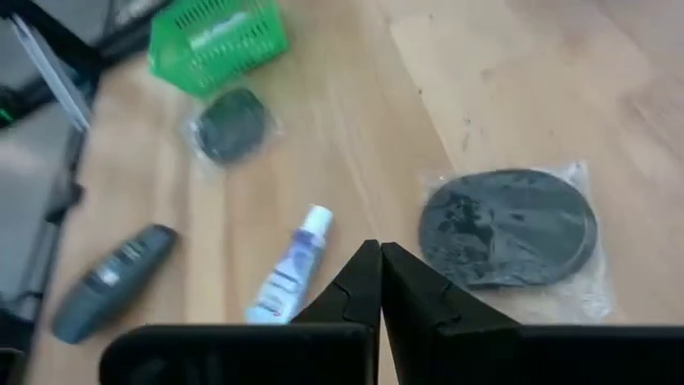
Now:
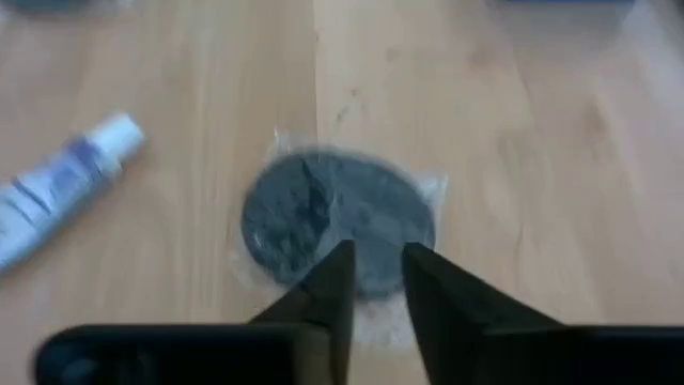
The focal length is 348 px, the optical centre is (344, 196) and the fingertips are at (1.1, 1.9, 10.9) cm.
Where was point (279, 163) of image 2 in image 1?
[431, 198]
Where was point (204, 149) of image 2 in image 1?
[373, 208]
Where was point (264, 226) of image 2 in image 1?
[440, 250]
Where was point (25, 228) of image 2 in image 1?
[289, 298]
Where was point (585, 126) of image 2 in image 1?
out of view
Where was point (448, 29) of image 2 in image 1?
[530, 29]
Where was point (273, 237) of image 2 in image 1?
[451, 256]
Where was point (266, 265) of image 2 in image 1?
[455, 279]
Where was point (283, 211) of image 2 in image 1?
[451, 234]
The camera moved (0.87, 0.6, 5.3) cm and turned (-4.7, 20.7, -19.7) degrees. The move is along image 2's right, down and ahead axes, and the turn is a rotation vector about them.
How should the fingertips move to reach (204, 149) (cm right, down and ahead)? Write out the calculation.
Same point in image 1: (373, 208)
Lens distortion: small
Corrected for the turn = (373, 208) rotated by (4.7, -20.7, 19.7) degrees = (246, 167)
Parallax in x = 246 - 204 = 42 px
Pixels from centre = 246 - 344 = -98 px
Depth = (focal length * move right - pixels from centre * move ahead) / parallax = (348 * 0.87 - (-98) * 5.3) / 42 = (302.76 - (-519.4)) / 42 = 822.16 / 42 = 19.6 cm
Right of the camera = (x - centre x) * depth / focal length = (204 - 344) * 19.6 / 348 = -7.9 cm
Down from the camera = (y - centre y) * depth / focal length = (149 - 196) * 19.6 / 348 = -2.6 cm
From the fingertips = (right, down, depth) - fingertips = (-7.9, -2.6, 19.6) - (1.1, 1.9, 10.9) = (-9.0, -4.5, 8.7) cm
Between the fingers? no
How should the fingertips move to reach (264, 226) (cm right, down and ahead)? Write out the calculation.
Same point in image 1: (440, 250)
Lens distortion: small
Corrected for the turn = (440, 250) rotated by (4.7, -20.7, 19.7) degrees = (296, 227)
Parallax in x = 296 - 264 = 32 px
Pixels from centre = 296 - 344 = -48 px
Depth = (focal length * move right - pixels from centre * move ahead) / parallax = (348 * 0.87 - (-48) * 5.3) / 32 = (302.76 - (-254.4)) / 32 = 557.16 / 32 = 17.4 cm
Right of the camera = (x - centre x) * depth / focal length = (264 - 344) * 17.4 / 348 = -4.0 cm
Down from the camera = (y - centre y) * depth / focal length = (226 - 196) * 17.4 / 348 = 1.5 cm
From the fingertips = (right, down, depth) - fingertips = (-4.0, 1.5, 17.4) - (1.1, 1.9, 10.9) = (-5.1, -0.4, 6.5) cm
Between the fingers? no
